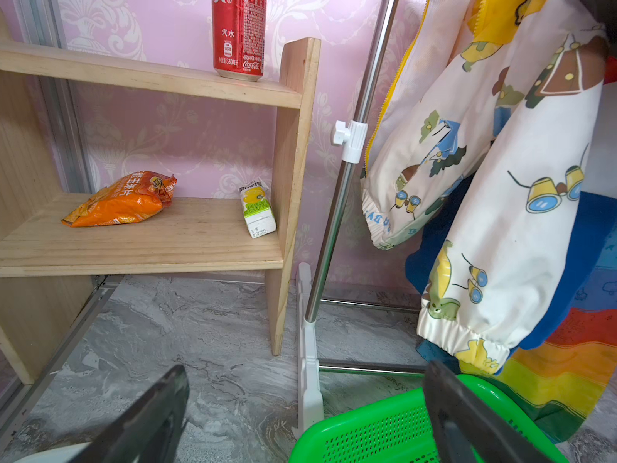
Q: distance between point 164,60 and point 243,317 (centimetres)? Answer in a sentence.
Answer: From point 164,60 to point 243,317 it is 48.1 cm.
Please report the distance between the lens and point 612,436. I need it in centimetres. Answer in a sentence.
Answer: The camera sees point 612,436 at a depth of 50.6 cm.
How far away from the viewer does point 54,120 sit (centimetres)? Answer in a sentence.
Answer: Point 54,120 is at a depth of 42.9 cm.
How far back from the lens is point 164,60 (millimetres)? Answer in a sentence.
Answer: From where the picture was taken, point 164,60 is about 449 mm away.
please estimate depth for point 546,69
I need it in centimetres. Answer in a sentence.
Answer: Relative to the camera, point 546,69 sits at a depth of 20.1 cm.
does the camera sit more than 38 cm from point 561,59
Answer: no
